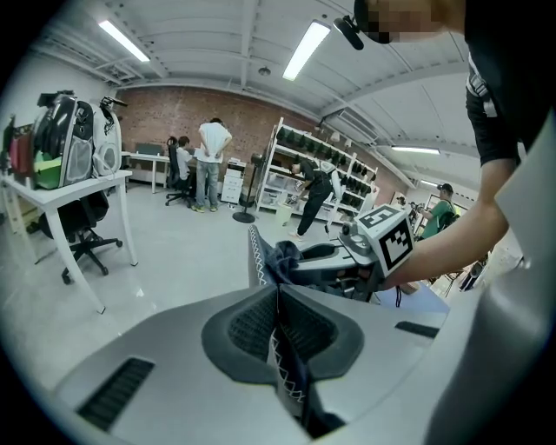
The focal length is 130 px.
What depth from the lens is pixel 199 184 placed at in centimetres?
196.5

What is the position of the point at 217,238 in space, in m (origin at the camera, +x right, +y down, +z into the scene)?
(-0.771, 0.234, 1.600)

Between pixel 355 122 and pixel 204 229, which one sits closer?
pixel 204 229

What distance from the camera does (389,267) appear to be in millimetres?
137

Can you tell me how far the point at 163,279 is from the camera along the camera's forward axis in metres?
0.849

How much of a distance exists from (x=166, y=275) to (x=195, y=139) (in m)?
3.035

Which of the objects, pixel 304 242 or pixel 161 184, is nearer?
pixel 304 242

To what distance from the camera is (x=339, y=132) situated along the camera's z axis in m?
3.075

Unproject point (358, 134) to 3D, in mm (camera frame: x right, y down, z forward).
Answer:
(2143, -2291, 2801)

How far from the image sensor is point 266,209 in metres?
3.172

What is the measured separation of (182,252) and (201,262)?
26.5 cm

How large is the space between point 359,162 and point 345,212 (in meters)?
1.529

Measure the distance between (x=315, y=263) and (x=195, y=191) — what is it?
9.635 feet

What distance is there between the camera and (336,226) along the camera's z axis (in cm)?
365.2

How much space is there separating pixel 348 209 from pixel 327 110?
2.706 m

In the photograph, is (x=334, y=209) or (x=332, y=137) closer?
(x=332, y=137)

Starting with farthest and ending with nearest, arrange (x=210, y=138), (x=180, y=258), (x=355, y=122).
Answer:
(x=355, y=122) > (x=210, y=138) > (x=180, y=258)

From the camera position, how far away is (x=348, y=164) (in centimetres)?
306.9

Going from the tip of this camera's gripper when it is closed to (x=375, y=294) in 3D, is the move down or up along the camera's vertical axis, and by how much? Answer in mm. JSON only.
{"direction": "down", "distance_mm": 230}

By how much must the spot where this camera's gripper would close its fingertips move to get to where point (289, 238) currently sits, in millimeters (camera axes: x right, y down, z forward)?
(195, 248, 2055)

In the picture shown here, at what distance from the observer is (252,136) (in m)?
2.840

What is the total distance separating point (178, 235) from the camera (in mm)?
1384

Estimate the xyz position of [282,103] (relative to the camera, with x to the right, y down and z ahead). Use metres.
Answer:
(0.127, -2.823, 2.565)

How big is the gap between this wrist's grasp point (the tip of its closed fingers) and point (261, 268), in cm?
5.5

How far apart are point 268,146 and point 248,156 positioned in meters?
0.552

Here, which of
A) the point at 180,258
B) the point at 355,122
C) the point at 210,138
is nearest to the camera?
the point at 180,258

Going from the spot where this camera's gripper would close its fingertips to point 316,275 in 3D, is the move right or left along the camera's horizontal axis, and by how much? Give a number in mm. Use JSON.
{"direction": "right", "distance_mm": 45}
